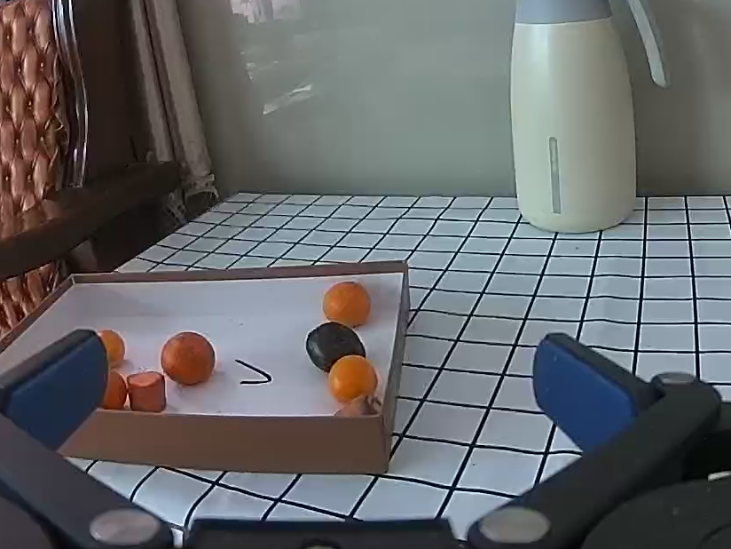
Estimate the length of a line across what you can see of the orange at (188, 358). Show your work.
Physical span ≈ 4.2 cm
Opposite edges: (161, 358), (215, 358)
Span in the image = 215 - 161 = 54 px
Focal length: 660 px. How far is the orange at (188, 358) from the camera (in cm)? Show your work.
Depth = focal length · physical span / span in the image = 660 · 4.2 / 54 = 51.3 cm
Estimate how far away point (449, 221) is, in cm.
74.6
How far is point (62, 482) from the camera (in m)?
0.06
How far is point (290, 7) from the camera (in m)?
0.88
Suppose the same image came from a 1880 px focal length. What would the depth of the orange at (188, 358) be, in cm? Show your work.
Depth = focal length · physical span / span in the image = 1880 · 4.2 / 54 = 146.2 cm
